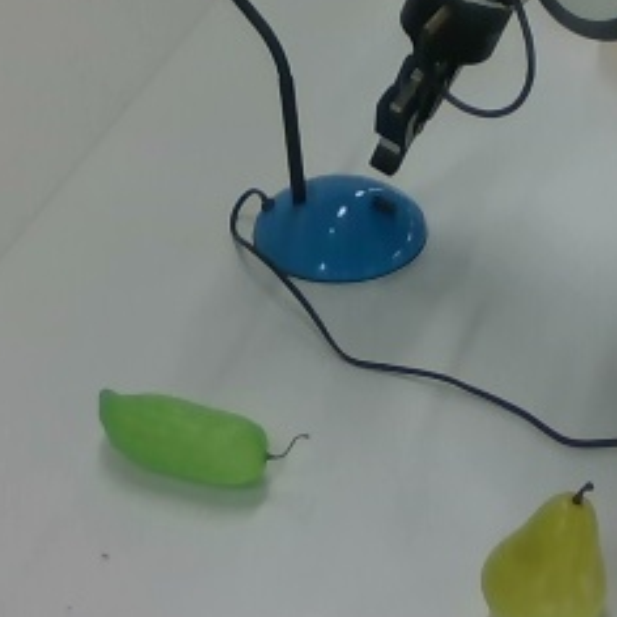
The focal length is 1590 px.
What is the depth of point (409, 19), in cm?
113.4
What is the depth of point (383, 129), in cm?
118.6
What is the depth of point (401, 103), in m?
1.14
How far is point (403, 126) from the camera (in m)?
1.15
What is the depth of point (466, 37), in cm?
111.8
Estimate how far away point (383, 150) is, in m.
1.22
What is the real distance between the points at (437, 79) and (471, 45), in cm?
4.8
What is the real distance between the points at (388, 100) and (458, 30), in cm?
7.1
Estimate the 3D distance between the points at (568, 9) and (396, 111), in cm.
19.5
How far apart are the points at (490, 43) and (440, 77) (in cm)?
4.8
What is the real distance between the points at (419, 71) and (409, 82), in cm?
1.1
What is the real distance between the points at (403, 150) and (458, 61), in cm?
10.6
